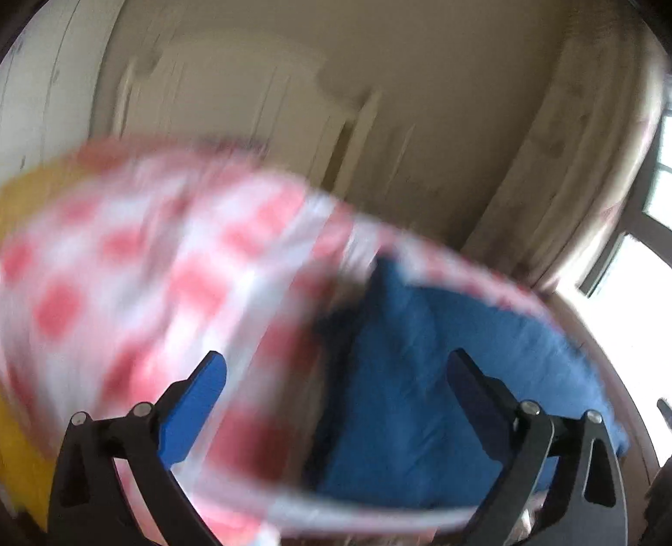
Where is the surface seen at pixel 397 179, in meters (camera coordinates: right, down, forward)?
(0.291, -0.448, 1.200)

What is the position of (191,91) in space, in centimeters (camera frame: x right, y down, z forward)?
(-72.5, -92.1, 97.0)

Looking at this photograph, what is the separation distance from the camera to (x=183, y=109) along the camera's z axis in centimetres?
101.9

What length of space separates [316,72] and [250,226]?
3.333ft

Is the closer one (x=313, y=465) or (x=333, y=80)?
(x=313, y=465)

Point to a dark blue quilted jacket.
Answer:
(423, 382)

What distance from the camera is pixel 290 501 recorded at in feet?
0.437

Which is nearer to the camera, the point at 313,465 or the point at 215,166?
the point at 313,465

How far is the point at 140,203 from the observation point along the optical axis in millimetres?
280

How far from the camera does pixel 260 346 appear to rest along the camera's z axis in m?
0.240

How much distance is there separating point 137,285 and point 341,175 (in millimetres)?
1109

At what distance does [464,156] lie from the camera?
1104mm

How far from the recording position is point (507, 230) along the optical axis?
0.942 meters

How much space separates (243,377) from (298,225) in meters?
0.316

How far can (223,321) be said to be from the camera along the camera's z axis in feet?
0.768

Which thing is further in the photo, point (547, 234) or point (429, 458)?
point (547, 234)

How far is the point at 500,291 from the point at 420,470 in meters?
0.568

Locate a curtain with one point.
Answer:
(575, 166)

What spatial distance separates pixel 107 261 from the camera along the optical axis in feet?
0.621
